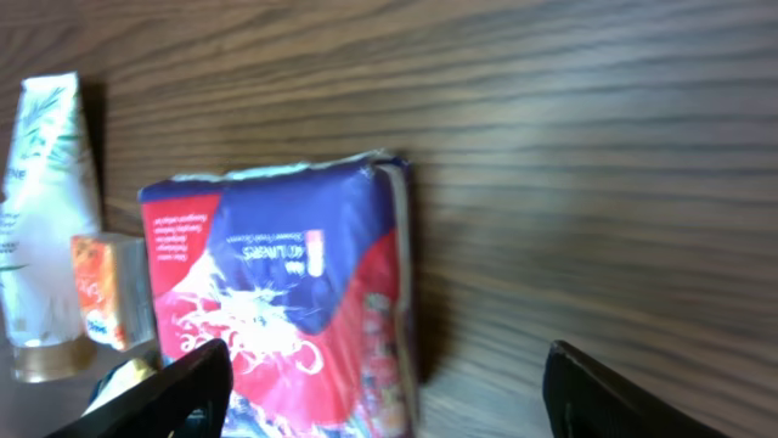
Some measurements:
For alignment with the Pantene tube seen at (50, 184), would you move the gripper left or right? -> left
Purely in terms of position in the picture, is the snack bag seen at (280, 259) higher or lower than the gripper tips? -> higher
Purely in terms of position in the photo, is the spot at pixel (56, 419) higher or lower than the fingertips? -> lower
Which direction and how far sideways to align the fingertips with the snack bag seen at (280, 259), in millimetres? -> 41 millimetres left
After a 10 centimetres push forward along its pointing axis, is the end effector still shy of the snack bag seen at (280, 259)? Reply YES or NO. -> NO
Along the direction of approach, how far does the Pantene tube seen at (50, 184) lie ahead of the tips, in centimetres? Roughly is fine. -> 17 centimetres
